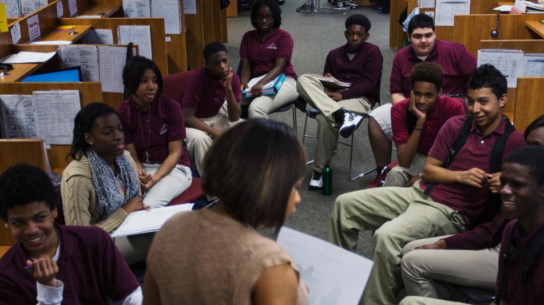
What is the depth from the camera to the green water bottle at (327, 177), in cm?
460.5
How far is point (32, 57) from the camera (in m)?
4.363
